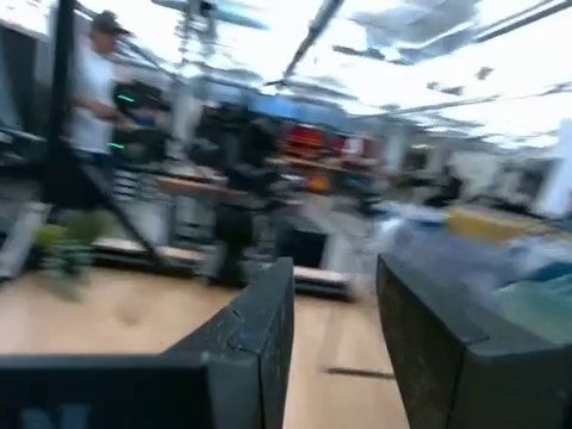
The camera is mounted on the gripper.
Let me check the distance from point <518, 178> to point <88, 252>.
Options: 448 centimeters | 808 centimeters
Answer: 448 centimeters
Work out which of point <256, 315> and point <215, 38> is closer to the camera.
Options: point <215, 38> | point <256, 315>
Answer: point <256, 315>
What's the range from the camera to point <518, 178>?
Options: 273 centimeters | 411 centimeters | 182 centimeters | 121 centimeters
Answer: 411 centimeters
